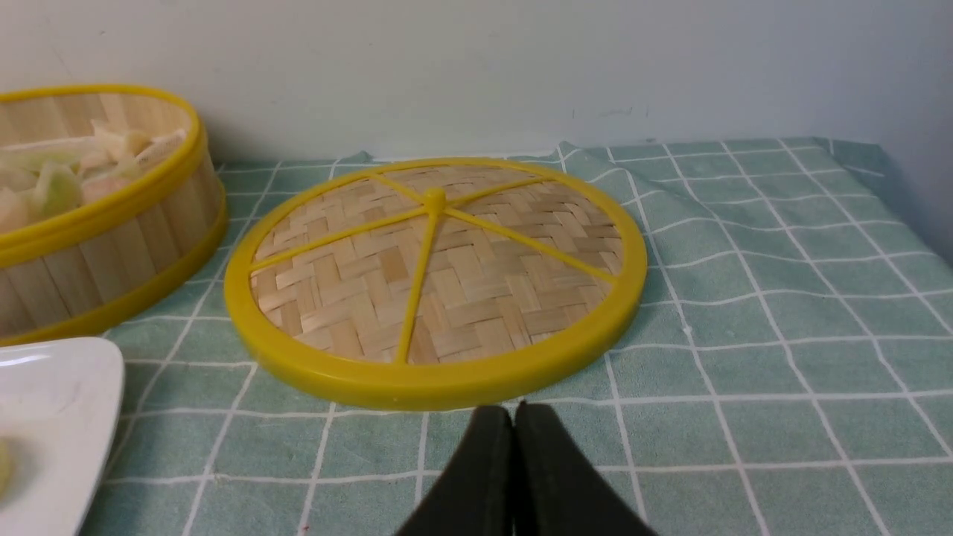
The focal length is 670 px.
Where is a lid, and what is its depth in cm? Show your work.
Position in the image: (436, 283)
Edges: (226, 300), (647, 268)
Apparent size = √((647 − 226)² + (300 − 268)²) = 422 px
Actual size ≈ 24.3 cm
Depth = focal length × actual size / apparent size = 670 × 24.3 / 422 = 38.6 cm
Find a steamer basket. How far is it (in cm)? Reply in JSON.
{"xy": [104, 246], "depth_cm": 37.9}
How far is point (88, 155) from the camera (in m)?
0.50
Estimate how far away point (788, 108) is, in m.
0.56
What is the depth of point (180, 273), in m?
0.43
